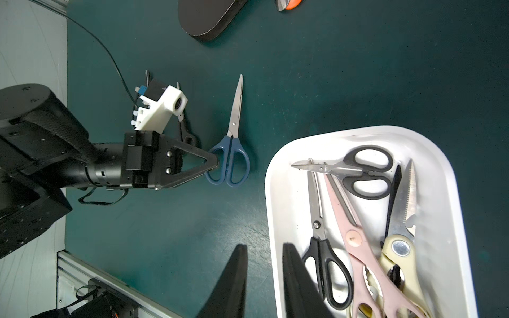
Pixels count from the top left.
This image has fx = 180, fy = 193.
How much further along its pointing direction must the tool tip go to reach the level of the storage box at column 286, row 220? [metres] 0.114 metres.
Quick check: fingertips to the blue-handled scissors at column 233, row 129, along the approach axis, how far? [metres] 0.213 metres.
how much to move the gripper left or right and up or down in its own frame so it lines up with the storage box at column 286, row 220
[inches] 1.5 inches to the right / 3.5 inches down.
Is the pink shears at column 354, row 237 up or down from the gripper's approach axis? Down.
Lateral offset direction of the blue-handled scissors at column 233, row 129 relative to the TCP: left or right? Left.
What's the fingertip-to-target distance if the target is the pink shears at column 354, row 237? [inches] 6.2 inches.
